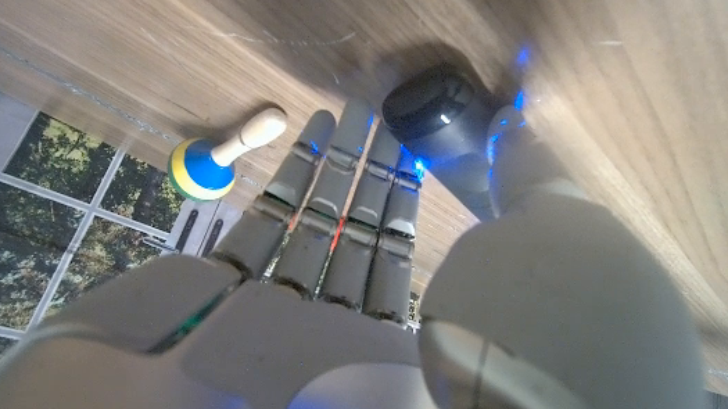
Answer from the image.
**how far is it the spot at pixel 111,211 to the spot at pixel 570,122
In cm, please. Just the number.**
67.2

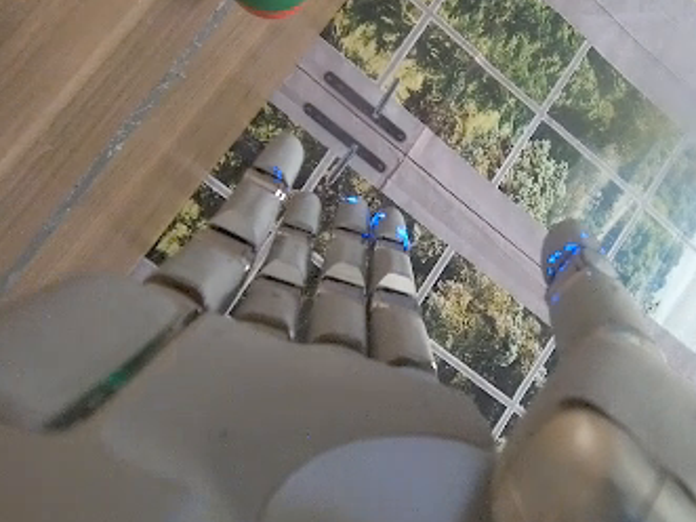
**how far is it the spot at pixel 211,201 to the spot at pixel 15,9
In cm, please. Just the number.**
41.1

